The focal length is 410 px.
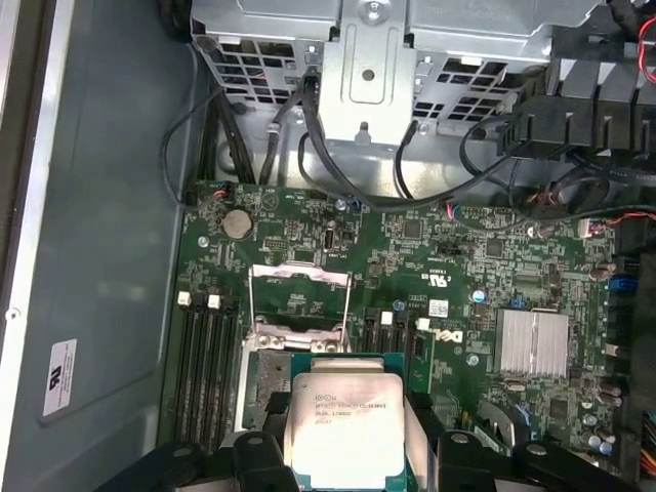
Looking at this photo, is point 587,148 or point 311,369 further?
point 587,148

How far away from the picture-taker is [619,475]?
26.3cm

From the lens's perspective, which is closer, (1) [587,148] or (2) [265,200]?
(1) [587,148]

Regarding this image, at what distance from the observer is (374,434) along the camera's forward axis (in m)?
0.15

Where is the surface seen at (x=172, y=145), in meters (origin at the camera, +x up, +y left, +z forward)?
(0.069, 0.100, 0.266)

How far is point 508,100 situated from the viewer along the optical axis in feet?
0.85

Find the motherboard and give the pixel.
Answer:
(461, 257)

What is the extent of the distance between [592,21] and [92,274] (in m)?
0.28

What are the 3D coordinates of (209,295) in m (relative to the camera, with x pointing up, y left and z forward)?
(-0.031, 0.079, 0.278)

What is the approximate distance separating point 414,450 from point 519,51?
0.666 ft

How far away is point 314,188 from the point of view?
30.2 centimetres

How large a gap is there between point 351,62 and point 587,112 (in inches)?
5.06

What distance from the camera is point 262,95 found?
28.8cm

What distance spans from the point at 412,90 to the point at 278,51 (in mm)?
80

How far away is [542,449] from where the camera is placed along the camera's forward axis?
0.10 m

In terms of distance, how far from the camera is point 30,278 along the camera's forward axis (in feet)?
0.46

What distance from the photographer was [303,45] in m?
0.22
